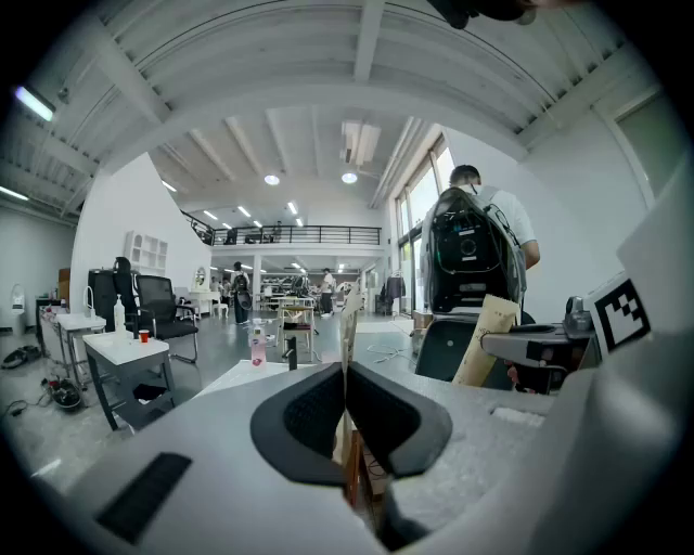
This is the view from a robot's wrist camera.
Depth to pixel <300, 356>, please. Answer in a sentence.
From where the picture was taken, pixel <300, 356> is about 1.99 metres away.

Tell me which of pixel <423, 151> and pixel <204, 338> is more distant from the lens. Answer in a sentence.
Of pixel <423, 151> and pixel <204, 338>, the more distant from the viewpoint is pixel <423, 151>.

Estimate the distance from the camera to pixel <354, 151>. Answer in a sentence.
Seen from the camera, pixel <354, 151> lies at a depth of 4.20 metres.

At what distance from the camera does pixel <266, 206> appear? Answer in a sentence.
Pixel <266, 206> appears at a camera distance of 6.24 metres.

Where along the depth axis is pixel <208, 230>, counting from the camera? Answer in a sentence.
From the viewpoint of this photo, pixel <208, 230> is 5.75 metres away.

Checking: how far is pixel <300, 356> from pixel <423, 151>? Tell me briefly.
Straight-line distance, pixel <300, 356> to pixel <423, 151>: 5.14 metres.

